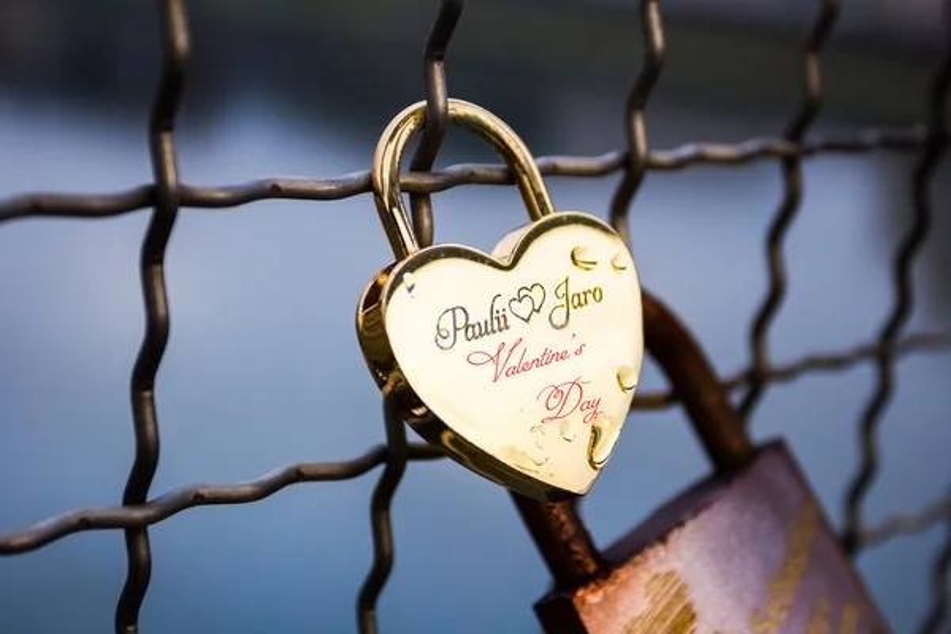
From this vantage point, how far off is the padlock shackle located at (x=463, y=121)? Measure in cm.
25.8 centimetres
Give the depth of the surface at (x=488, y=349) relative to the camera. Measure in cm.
23.8 centimetres
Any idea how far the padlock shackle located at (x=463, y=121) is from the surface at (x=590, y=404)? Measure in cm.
5.3 centimetres
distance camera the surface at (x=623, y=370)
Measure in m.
0.259 metres
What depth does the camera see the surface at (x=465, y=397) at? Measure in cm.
23.6 centimetres
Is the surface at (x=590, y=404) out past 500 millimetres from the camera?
No
